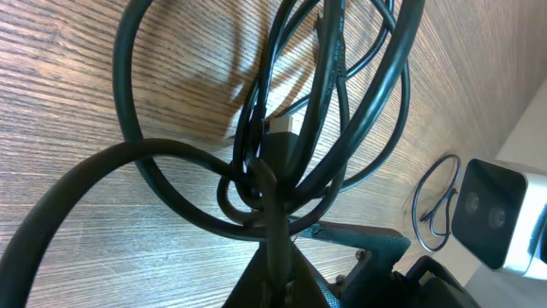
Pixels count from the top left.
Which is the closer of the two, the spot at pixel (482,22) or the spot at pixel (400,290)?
The spot at pixel (400,290).

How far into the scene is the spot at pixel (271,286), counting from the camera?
6.8 centimeters.

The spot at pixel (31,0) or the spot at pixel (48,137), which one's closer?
The spot at pixel (31,0).

